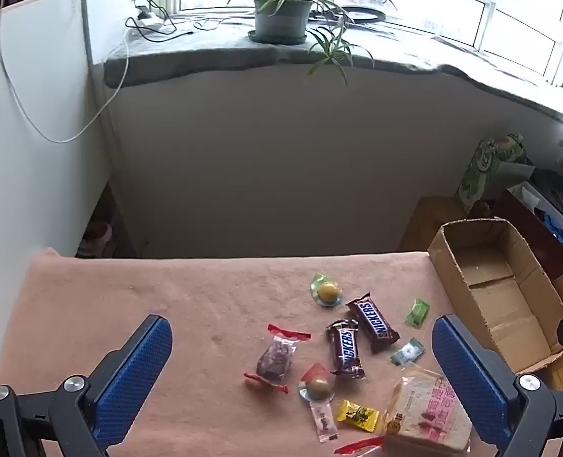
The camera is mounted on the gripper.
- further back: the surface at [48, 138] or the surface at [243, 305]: The surface at [48, 138].
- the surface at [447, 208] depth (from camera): 96 centimeters.
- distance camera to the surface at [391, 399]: 30 centimeters.
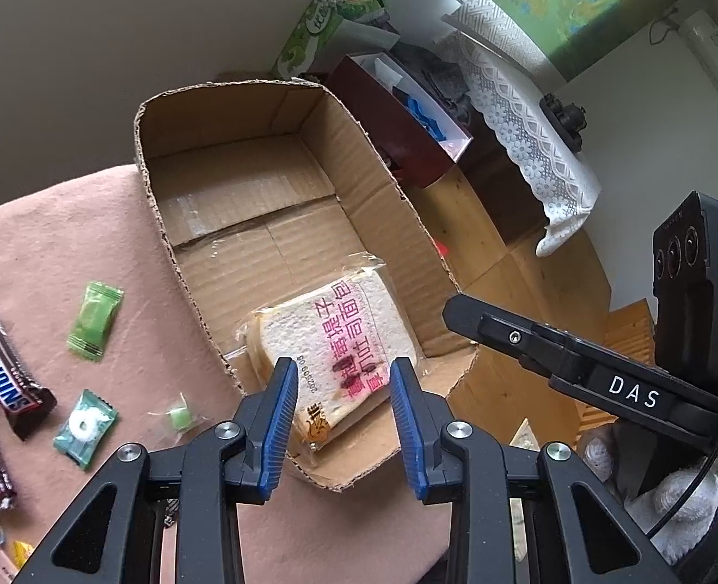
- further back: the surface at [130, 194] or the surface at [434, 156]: The surface at [434, 156].
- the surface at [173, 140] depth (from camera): 21 centimeters.
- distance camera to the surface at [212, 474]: 6 centimeters.
